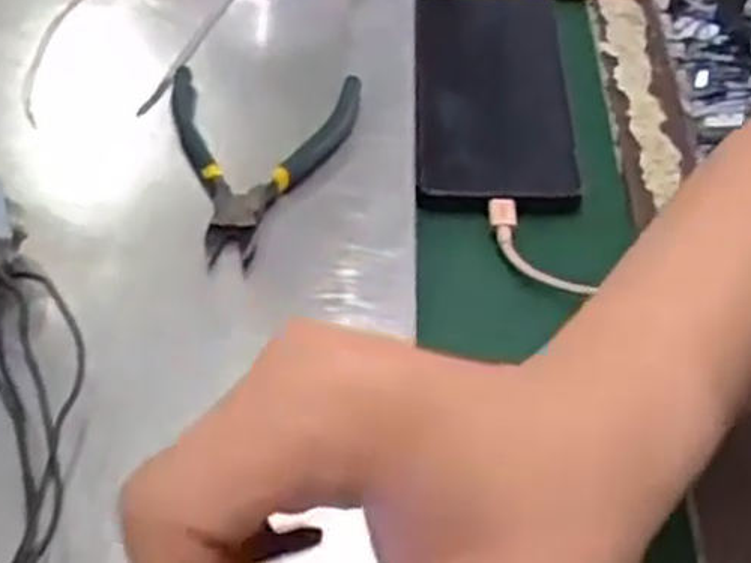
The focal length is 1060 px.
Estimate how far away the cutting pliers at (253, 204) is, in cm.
47.4
